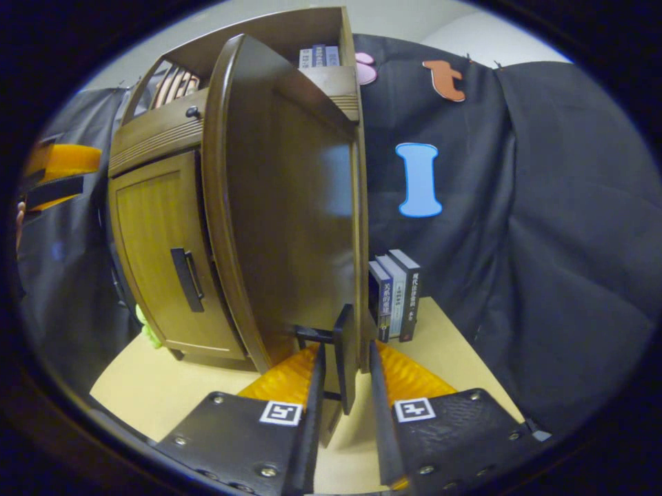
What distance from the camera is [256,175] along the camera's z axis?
10.1 cm

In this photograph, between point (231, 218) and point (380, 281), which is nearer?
point (231, 218)

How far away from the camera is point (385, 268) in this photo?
543 millimetres

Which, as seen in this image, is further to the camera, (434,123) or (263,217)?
(434,123)

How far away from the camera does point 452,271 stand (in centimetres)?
75.7

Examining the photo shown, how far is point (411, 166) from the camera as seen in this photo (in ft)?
2.20

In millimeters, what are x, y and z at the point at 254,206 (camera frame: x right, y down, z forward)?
(-37, -23, 102)

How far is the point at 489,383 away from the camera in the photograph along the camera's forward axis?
31.4 cm

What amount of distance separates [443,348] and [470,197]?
1.967ft

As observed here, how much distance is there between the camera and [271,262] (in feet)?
0.39

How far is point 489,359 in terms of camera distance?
2.283ft

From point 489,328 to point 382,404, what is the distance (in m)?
1.03

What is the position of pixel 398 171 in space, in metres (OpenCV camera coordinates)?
(0.228, -0.299, 0.687)

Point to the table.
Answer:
(177, 393)

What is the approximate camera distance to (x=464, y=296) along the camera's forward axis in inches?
30.88

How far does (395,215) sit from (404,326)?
1.342 ft

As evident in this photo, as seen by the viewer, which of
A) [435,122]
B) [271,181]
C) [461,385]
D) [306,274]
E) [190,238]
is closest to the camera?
[271,181]

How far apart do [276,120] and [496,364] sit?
114.5cm
